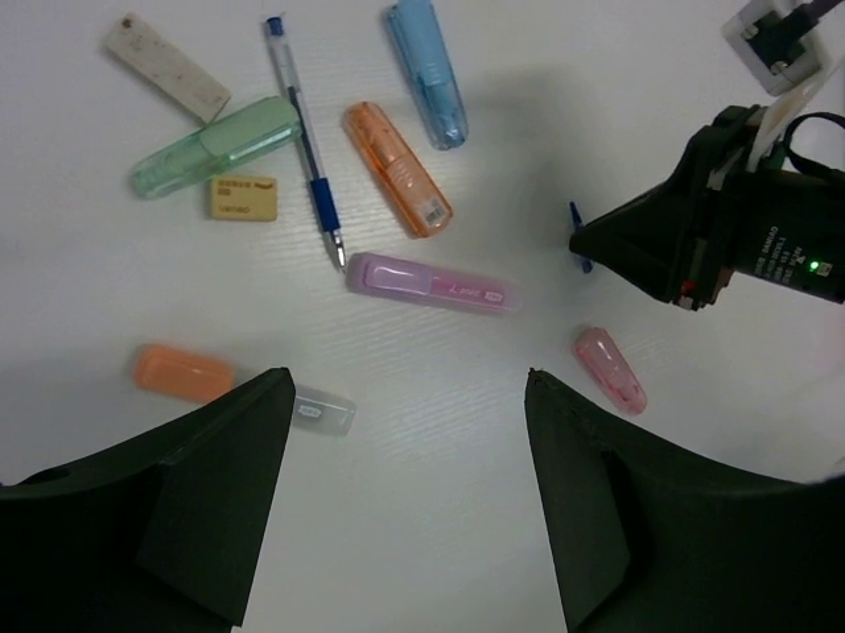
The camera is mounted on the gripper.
Is the left half of the image free of the yellow eraser?
A. no
B. yes
A
Which way should the camera turn, left or right, for the yellow eraser to leave the frame before whatever is at the centre of the current view does?
A. right
B. left
A
